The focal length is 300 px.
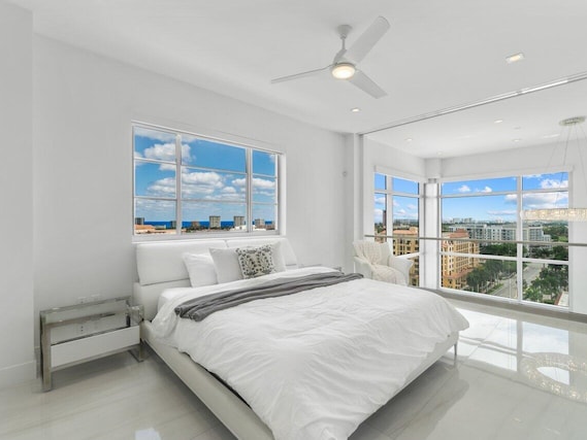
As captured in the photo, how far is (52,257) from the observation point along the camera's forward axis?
265cm

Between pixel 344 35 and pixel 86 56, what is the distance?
2373 mm

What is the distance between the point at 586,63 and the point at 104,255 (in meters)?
4.99

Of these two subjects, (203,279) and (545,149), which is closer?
(203,279)

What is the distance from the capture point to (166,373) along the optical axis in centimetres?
246

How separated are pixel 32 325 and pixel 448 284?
5.34 metres

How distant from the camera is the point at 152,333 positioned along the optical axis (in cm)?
250

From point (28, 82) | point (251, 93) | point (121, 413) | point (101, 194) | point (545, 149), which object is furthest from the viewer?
point (545, 149)

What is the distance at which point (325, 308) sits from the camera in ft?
7.04

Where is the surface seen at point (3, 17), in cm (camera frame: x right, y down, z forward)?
(-215, -151, 228)

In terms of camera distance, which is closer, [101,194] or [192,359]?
[192,359]

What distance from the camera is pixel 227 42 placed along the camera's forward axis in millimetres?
2614

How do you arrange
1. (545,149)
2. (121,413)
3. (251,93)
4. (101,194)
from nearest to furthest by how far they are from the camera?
1. (121,413)
2. (101,194)
3. (251,93)
4. (545,149)

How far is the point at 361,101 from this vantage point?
12.5 feet

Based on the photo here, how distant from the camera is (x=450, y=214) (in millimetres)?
7194

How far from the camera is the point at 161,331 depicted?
2.31 metres

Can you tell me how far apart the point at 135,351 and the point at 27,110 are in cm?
220

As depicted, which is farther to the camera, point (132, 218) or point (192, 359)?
point (132, 218)

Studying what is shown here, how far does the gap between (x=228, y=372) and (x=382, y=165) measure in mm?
5133

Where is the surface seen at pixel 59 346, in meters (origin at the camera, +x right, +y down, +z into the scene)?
(-1.70, 0.92, 2.22)

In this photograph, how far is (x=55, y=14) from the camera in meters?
2.37

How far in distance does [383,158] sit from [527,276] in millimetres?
3162

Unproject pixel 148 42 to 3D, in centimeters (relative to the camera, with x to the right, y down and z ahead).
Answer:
(-128, -157, 267)
